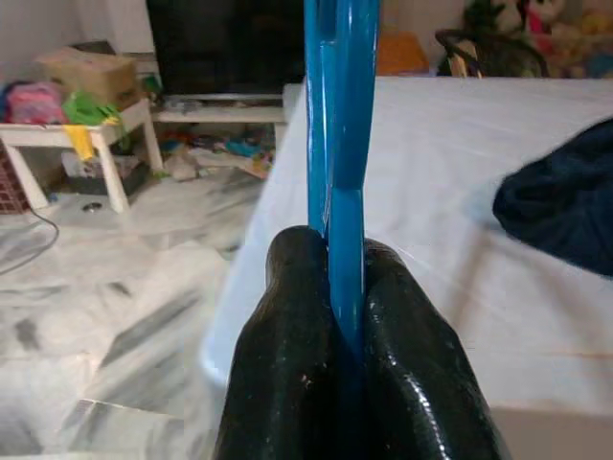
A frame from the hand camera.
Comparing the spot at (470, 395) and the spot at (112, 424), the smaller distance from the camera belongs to the spot at (470, 395).
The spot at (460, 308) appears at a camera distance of 225 millimetres.
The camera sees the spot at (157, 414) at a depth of 945 millimetres.
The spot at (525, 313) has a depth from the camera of 223 millimetres.
